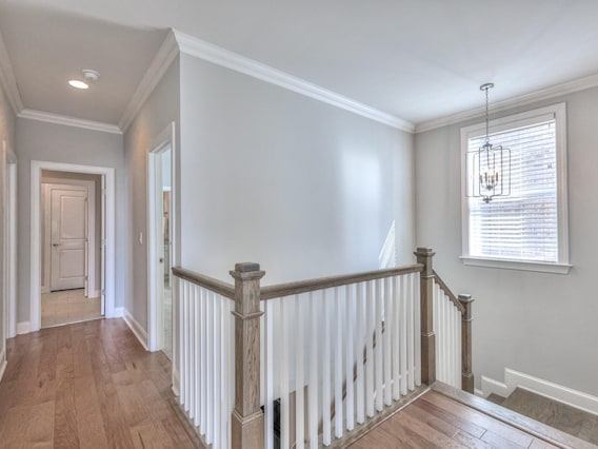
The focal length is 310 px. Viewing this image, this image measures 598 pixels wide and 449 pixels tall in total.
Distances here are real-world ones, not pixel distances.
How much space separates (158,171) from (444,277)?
11.8ft

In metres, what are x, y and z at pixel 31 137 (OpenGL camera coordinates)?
(-3.13, 1.01, -3.67)

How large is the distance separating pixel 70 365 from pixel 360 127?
12.2ft

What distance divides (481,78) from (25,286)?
17.6 feet

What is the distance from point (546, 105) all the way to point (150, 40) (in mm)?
3753

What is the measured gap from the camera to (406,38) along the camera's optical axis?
227cm

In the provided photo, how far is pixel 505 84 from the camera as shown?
10.0 ft

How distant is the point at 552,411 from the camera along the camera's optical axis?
2.96 metres

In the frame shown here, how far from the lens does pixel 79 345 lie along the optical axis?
3.20 meters

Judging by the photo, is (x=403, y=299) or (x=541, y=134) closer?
(x=403, y=299)

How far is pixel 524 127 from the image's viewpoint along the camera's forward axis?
3.32 metres

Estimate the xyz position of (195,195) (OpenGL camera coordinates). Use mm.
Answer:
(-755, 211, -2276)

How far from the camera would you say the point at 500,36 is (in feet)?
7.35

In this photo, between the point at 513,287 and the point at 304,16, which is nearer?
the point at 304,16

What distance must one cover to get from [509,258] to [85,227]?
22.1 ft

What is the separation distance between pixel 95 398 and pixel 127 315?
6.11 feet

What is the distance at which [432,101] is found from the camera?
347 cm

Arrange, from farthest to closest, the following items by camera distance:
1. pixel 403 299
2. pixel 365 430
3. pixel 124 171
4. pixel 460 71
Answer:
pixel 124 171
pixel 460 71
pixel 403 299
pixel 365 430

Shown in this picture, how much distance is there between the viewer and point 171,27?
2.13 m

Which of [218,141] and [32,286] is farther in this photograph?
[32,286]

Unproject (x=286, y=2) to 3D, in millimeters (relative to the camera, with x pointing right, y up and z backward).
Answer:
(-73, 1354, -1901)

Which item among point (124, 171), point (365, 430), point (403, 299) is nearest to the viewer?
point (365, 430)

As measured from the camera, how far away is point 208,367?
1.72 metres
